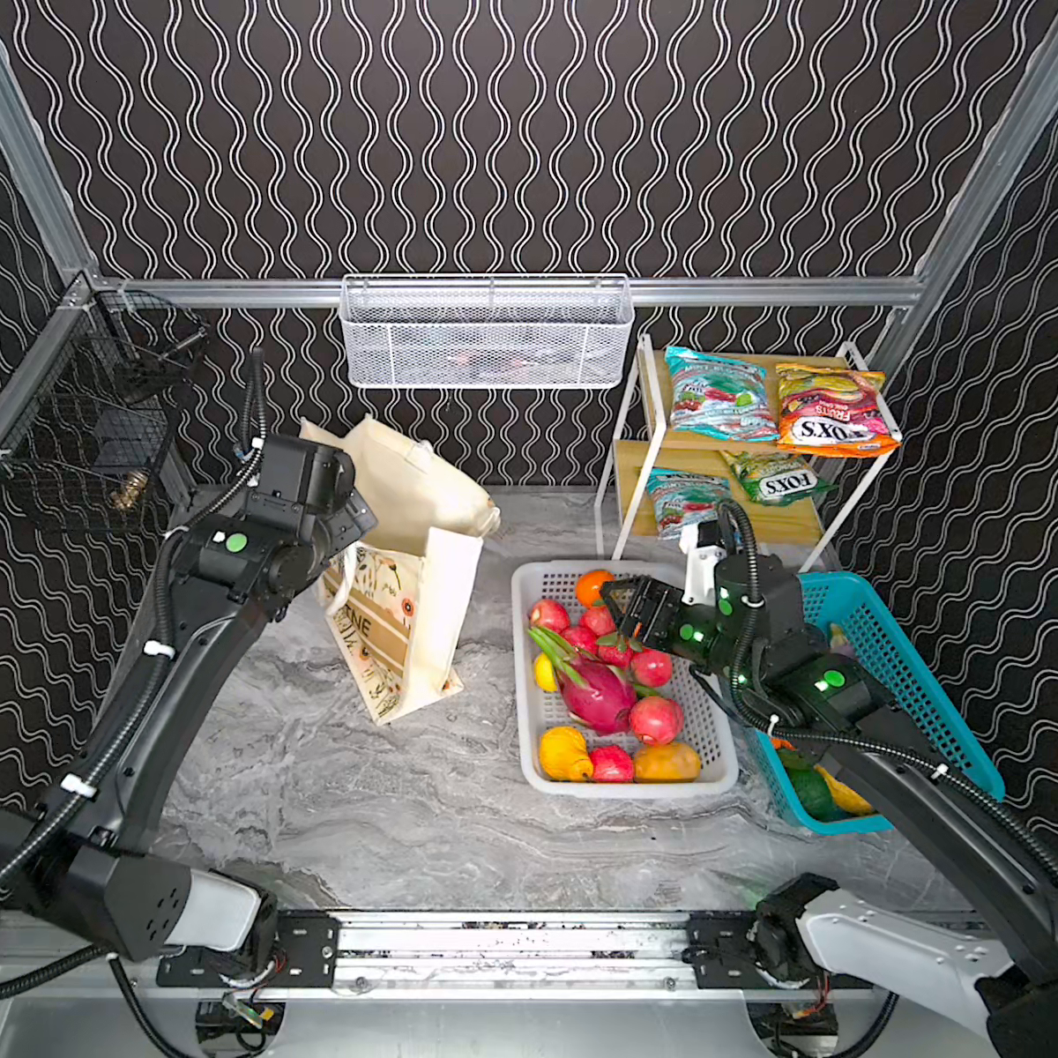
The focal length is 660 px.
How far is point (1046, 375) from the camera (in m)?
0.750
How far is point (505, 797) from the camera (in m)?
0.878
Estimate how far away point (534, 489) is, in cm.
126.1
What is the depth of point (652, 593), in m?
0.662
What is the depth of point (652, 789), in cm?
82.7
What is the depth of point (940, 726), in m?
0.849
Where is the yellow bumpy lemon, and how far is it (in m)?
(563, 754), 0.844 m
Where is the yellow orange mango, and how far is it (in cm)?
(675, 761), 84.3 cm
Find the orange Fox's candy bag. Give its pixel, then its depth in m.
(824, 411), 0.801 m
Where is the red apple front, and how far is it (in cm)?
(607, 763), 83.3 cm
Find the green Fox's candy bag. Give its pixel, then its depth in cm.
(771, 480), 97.8 cm
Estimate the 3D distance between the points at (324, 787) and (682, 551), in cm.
55.6
